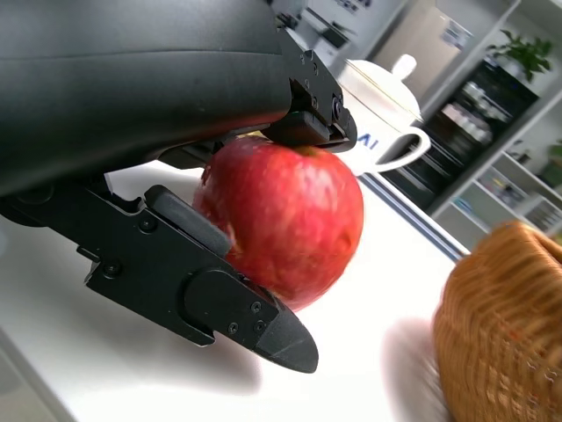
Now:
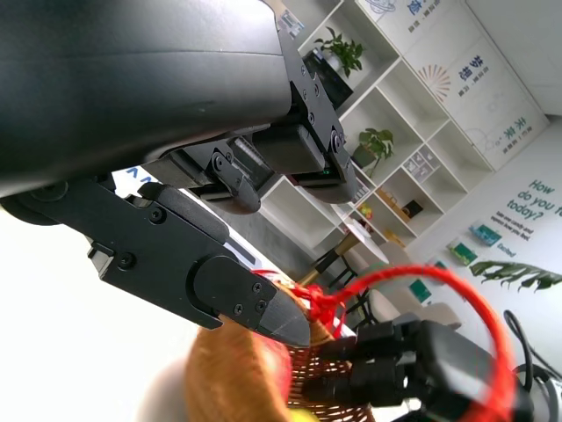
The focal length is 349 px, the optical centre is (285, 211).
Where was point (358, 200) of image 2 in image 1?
[551, 228]
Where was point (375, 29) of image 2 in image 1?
out of view
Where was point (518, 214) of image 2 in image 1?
out of view
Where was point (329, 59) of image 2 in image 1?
[506, 65]
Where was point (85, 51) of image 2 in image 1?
on the gripper
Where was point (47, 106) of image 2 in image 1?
on the gripper
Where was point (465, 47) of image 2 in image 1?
out of view
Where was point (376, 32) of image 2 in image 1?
out of view
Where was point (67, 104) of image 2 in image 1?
on the gripper
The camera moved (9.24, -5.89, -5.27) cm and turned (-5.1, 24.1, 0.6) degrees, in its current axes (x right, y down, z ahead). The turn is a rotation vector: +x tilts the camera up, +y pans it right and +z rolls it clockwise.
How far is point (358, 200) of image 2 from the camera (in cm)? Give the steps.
Match in image 1: (551, 228)
Lens distortion: small
With the camera's turn undone = (551, 228) rotated by (5.1, -24.1, -0.6) degrees = (367, 195)
Disparity in x = 367 - 358 = 9 px, too small to triangulate
Depth ≈ 354.8 cm
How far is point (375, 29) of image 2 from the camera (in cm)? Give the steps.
Match in image 1: out of view, so can't triangulate
Depth ≈ 301.7 cm
